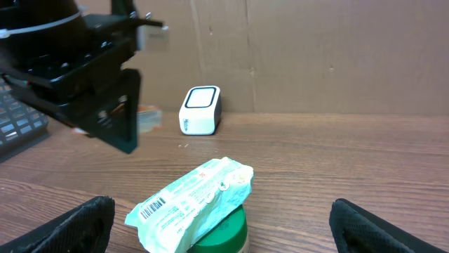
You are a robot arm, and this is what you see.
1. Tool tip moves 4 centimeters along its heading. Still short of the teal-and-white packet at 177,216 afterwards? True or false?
true
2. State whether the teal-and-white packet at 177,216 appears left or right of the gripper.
left
